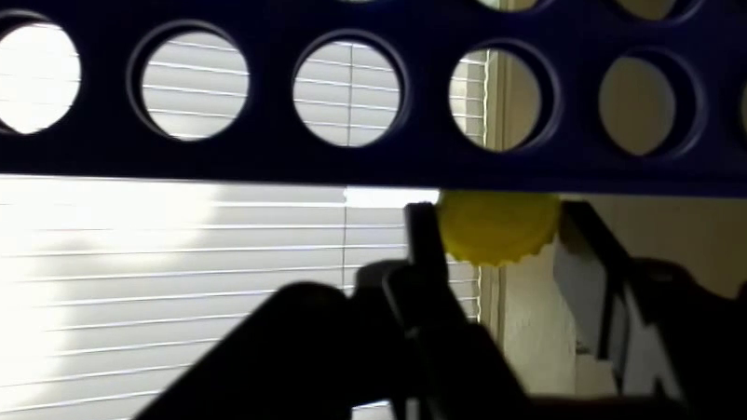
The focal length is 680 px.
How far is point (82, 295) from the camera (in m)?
0.585
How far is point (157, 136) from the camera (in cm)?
14.5
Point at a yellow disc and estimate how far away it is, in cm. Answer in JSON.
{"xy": [497, 229], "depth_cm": 16.3}
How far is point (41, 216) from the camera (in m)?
0.569
